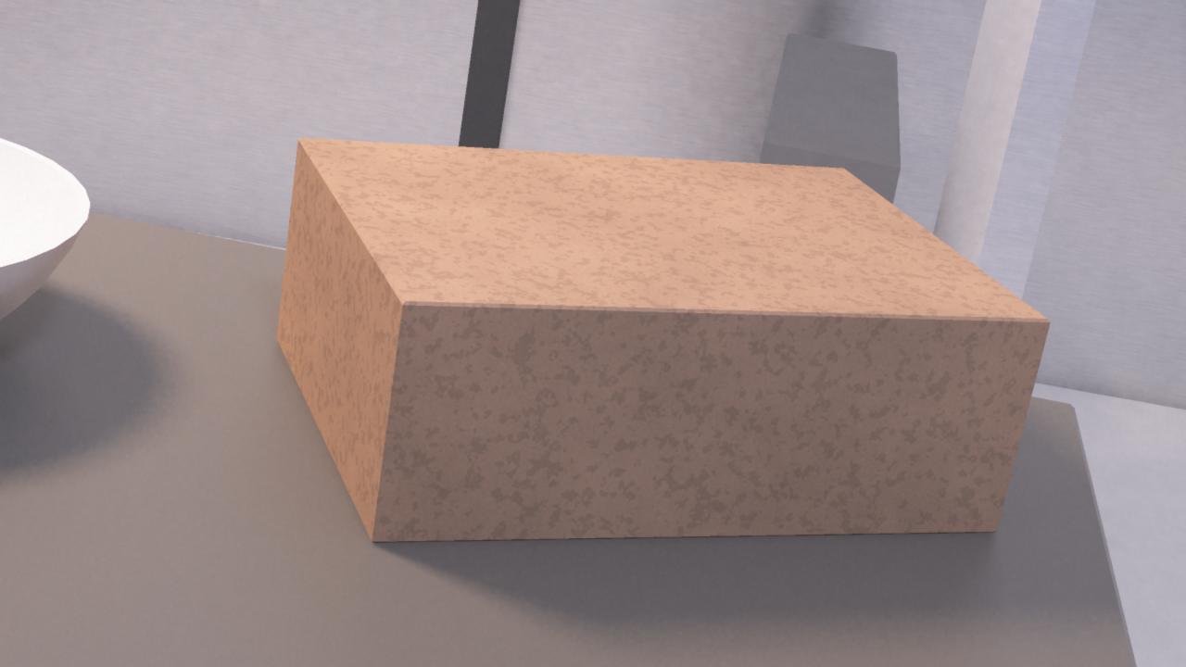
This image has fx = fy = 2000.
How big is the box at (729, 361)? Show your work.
Real size ≈ 23.3 cm
Opposite edges: (277, 336), (1035, 379)
Size in pixels = √((1035 − 277)² + (379 − 336)²) = 759 px
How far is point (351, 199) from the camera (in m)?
0.57
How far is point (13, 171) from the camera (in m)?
0.64
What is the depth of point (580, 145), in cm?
274.8
